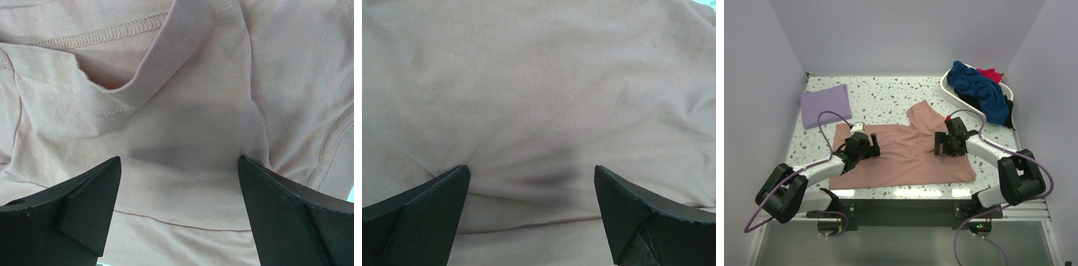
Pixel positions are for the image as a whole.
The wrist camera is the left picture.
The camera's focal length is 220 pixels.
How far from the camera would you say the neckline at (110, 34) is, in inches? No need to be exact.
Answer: The distance from the camera to the neckline at (110, 34) is 5 in.
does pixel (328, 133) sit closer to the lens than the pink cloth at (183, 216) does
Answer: Yes
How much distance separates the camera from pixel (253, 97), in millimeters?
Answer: The distance between the lens and pixel (253, 97) is 126 mm.
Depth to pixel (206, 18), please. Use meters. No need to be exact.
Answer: Pixel (206, 18) sits 0.11 m from the camera.
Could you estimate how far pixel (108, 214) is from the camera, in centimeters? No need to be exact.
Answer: Pixel (108, 214) sits 12 cm from the camera.
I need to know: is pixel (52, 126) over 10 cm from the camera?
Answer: Yes
